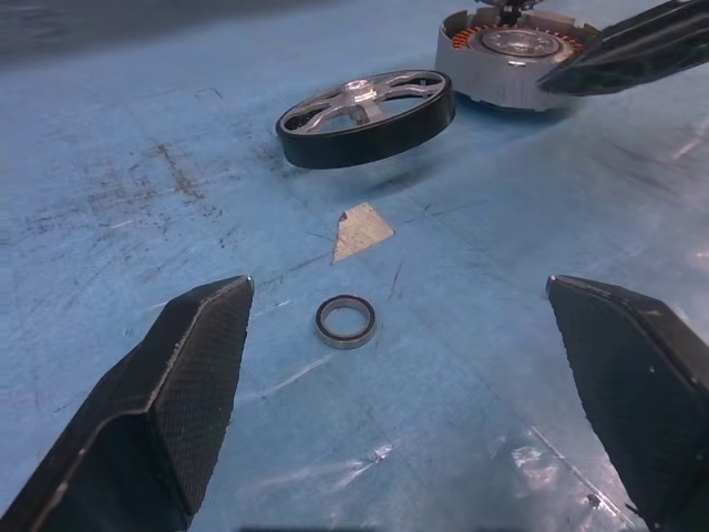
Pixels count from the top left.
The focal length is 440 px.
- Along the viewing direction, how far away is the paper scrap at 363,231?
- 178 mm
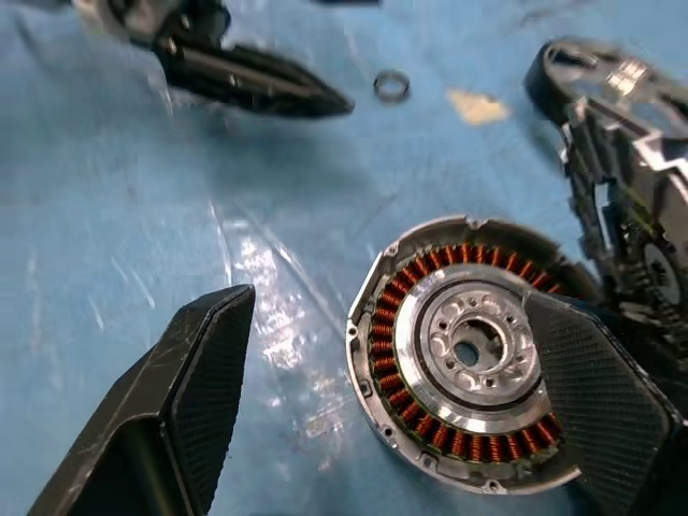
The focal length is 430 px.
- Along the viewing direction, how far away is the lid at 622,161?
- 90 mm
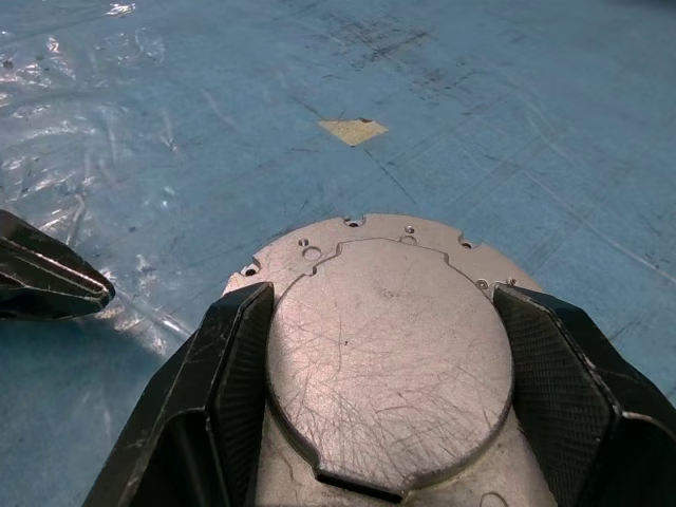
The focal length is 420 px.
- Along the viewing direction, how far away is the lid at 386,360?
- 89 mm
